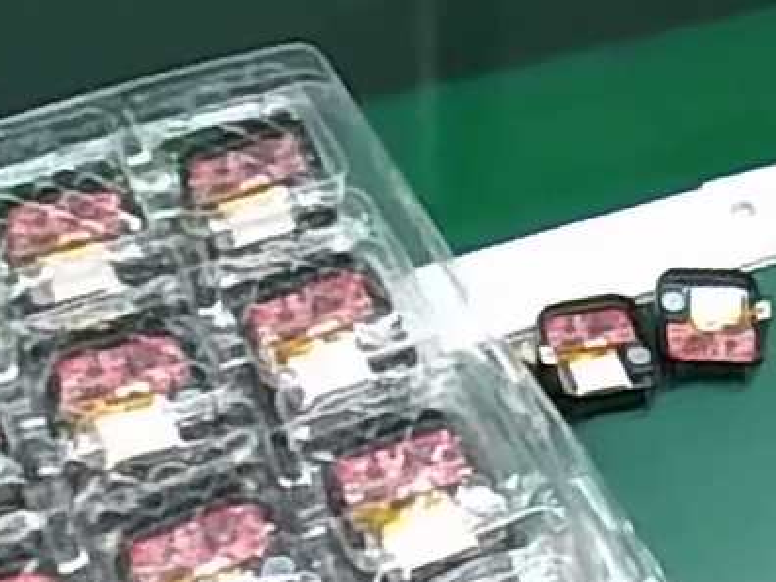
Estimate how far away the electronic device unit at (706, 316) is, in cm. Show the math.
Opposite edges: (654, 312), (772, 312)
Real size ≈ 4.1 cm
Apparent size = 772 − 654 = 118 px
Focal length ≈ 1350 px
Distance = focal length × real size ÷ apparent size = 1350 × 4.1 ÷ 118 = 46.9 cm
